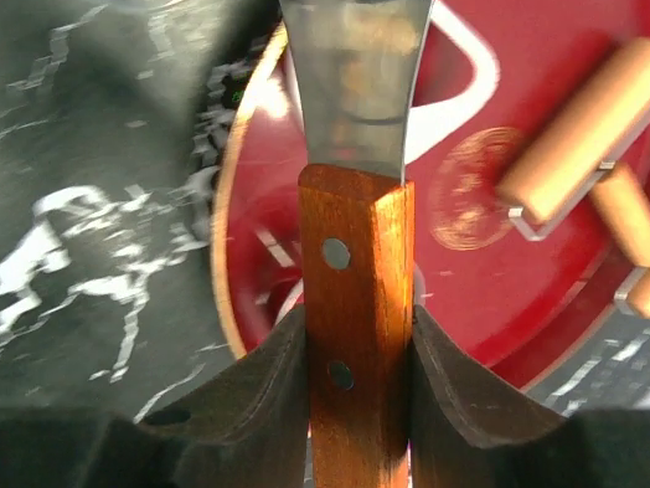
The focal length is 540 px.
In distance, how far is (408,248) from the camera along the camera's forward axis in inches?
4.13

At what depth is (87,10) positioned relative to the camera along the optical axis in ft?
0.568

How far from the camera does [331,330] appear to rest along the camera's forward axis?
11.3cm

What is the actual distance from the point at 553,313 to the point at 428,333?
11.36 inches

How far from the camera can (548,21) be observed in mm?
248

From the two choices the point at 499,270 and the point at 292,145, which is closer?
the point at 292,145

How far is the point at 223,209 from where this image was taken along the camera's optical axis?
0.642ft

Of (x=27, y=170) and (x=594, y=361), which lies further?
(x=594, y=361)

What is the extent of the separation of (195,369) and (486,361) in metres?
0.200

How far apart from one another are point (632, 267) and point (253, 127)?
0.275m

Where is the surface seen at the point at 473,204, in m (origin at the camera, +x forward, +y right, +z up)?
(0.282, 0.079, 0.021)

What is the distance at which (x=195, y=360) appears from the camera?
25.6 centimetres

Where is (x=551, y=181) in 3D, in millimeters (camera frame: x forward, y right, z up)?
(259, 113, 31)

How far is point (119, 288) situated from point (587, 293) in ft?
0.981

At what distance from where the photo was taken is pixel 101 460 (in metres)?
0.035

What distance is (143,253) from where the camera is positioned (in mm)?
219

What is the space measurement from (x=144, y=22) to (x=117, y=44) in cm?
1.1

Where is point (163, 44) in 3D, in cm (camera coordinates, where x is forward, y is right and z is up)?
(18.7, -5.5, 6.8)

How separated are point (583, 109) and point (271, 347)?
0.737ft

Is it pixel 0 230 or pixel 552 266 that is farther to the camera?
pixel 552 266

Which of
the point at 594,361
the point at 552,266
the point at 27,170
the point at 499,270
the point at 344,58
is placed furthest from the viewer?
the point at 594,361

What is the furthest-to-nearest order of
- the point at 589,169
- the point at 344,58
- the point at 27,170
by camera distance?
the point at 589,169 → the point at 27,170 → the point at 344,58

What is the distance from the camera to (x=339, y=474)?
12.7 cm
